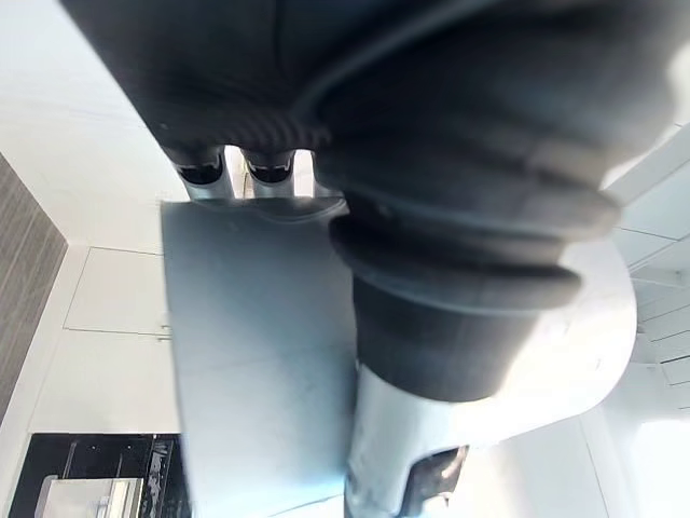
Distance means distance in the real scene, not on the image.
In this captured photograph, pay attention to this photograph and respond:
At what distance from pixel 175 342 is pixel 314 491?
0.180ft

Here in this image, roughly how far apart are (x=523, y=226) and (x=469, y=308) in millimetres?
18

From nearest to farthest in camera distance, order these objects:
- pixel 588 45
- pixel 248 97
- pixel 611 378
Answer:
1. pixel 588 45
2. pixel 248 97
3. pixel 611 378

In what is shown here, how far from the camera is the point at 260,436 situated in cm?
8.5

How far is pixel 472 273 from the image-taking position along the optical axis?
6.3 cm

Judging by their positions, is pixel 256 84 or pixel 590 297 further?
pixel 590 297

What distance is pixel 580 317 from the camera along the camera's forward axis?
0.090 meters

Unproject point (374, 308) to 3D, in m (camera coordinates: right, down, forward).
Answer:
(0.005, 0.009, 0.072)

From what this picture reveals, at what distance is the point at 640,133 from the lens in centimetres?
6.2

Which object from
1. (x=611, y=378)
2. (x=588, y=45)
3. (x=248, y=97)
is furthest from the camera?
(x=611, y=378)

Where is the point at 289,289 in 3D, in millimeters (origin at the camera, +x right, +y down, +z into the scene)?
(-18, 6, 91)

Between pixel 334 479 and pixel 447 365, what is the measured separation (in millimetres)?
49

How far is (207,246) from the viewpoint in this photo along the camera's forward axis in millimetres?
92

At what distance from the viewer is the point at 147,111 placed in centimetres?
8.5

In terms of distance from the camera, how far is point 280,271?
9.1 centimetres

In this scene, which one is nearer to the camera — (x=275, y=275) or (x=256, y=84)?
(x=256, y=84)

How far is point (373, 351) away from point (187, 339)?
0.163ft

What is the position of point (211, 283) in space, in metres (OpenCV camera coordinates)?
(-0.039, 0.004, 0.090)

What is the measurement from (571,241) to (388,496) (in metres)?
0.078

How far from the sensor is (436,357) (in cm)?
7.0

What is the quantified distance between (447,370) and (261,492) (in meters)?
0.059

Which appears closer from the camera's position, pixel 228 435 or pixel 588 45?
pixel 588 45

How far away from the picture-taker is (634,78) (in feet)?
0.184
